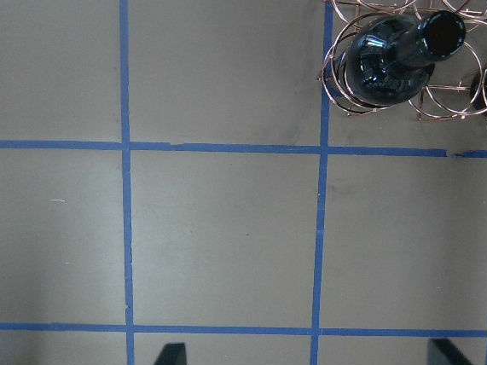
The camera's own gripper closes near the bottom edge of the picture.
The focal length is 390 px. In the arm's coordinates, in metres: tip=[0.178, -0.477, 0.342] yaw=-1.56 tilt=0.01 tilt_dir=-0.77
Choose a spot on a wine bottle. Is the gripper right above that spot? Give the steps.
Wine bottle: pixel (393, 55)
Where the gripper would land: (283, 226)
Offset right in the image ≈ 0.077 m
Offset up in the image ≈ 0.154 m
Image right, in the arm's axes = (cos(yaw), sin(yaw)) = (cos(-1.56), sin(-1.56)) = (0.011, -1.000)
Image up, in the arm's axes = (-sin(yaw), cos(yaw)) = (1.000, 0.011)
Move = offset right × image right + offset up × image up = 0.077 × (0.011, -1.000) + 0.154 × (1.000, 0.011) = (0.155, -0.075) m
Target = tip + move = (0.178, -0.477) + (0.155, -0.075) = (0.333, -0.552) m
Length of the move = √(0.155² + (-0.075)²) = 0.172 m
Lined up (within 0.02 m)? 0.172 ≥ 0.02, so no
